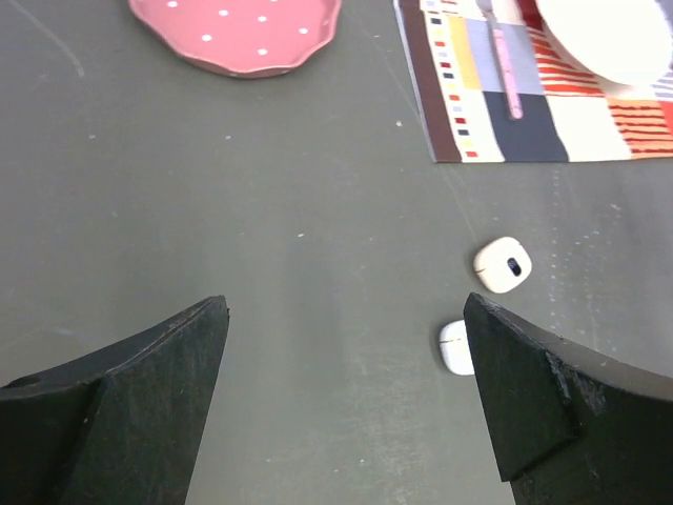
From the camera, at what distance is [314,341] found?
328 mm

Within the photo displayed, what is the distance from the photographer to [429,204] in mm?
395

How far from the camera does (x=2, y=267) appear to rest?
0.923 ft

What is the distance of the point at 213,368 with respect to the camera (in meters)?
0.14

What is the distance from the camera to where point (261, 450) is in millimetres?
294

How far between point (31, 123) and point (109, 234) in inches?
4.25

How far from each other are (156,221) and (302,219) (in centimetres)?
11.6

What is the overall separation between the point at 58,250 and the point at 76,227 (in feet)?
0.07

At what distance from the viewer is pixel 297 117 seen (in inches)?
15.01

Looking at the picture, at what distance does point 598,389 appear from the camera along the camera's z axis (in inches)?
2.83

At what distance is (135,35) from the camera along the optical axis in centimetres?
35.9

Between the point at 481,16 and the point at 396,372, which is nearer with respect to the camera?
the point at 396,372

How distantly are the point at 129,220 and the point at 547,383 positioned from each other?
0.31 metres

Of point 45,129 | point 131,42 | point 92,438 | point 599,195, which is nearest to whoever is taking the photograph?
point 92,438

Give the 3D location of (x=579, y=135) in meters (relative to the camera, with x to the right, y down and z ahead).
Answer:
(0.281, -0.139, 0.480)

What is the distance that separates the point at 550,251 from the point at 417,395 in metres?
0.21

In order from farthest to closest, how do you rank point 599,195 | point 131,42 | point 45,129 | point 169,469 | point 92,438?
point 599,195, point 131,42, point 45,129, point 169,469, point 92,438

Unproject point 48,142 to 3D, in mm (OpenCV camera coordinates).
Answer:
(-226, -85, 313)

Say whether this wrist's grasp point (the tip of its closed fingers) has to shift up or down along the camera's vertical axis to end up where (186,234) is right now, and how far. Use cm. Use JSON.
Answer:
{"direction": "up", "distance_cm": 3.4}

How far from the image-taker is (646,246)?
461mm

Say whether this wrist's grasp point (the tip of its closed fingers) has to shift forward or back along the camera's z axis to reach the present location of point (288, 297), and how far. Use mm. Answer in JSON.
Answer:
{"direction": "forward", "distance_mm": 182}

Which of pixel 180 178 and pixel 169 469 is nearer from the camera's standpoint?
pixel 169 469

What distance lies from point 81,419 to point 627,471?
0.09 m

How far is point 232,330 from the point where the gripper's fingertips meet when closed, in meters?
0.19

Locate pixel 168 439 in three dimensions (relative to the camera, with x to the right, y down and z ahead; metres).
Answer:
(-0.044, 0.047, 0.103)

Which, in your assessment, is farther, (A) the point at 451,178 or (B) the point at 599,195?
(B) the point at 599,195

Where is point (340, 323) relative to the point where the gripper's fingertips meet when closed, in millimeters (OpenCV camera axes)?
(-2, 39, 188)
